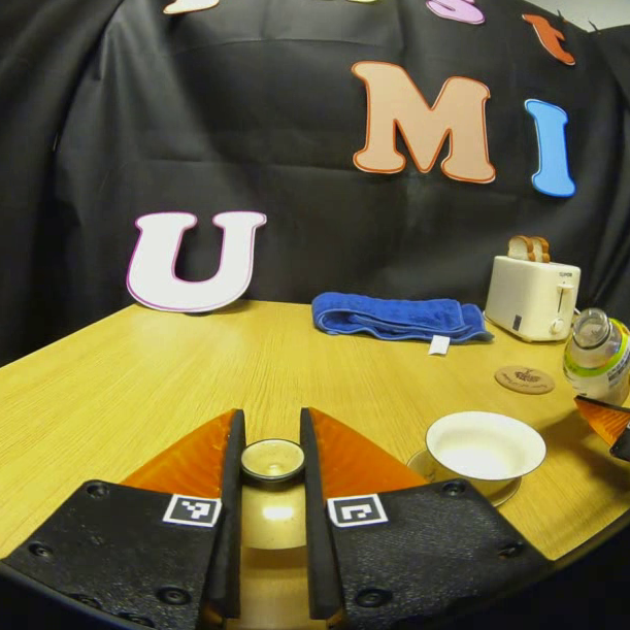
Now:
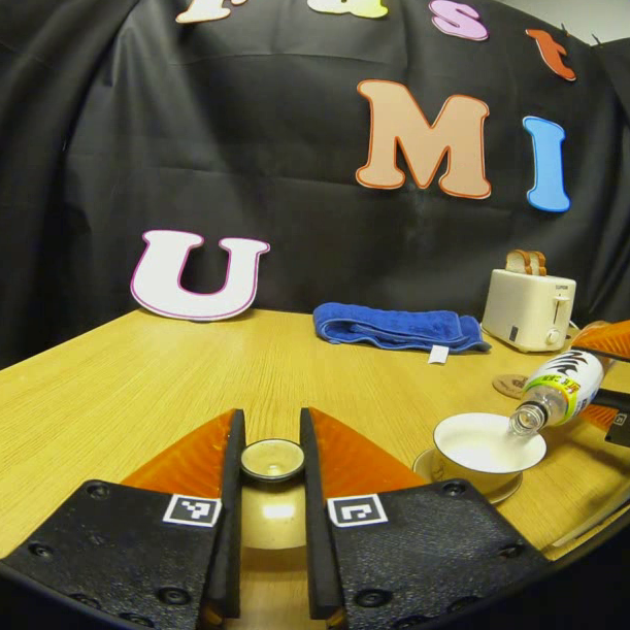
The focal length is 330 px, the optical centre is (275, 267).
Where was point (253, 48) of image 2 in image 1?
[242, 35]
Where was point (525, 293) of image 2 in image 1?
[528, 280]
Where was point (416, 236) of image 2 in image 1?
[417, 222]
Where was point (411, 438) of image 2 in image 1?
[410, 436]
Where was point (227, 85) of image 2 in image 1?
[217, 73]
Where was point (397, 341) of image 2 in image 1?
[397, 332]
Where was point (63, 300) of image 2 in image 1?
[61, 296]
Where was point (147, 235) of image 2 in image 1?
[140, 221]
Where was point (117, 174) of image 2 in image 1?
[109, 168]
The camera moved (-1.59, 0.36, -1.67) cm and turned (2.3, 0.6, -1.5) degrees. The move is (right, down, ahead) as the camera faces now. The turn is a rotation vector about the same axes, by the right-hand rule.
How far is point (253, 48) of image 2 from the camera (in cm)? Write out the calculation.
In image 1: (242, 35)
Lens distortion: too large to triangulate
Estimated depth ≈ 78.3 cm
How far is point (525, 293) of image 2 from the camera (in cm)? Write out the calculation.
In image 1: (528, 280)
Lens distortion: too large to triangulate
Estimated depth ≈ 55.6 cm
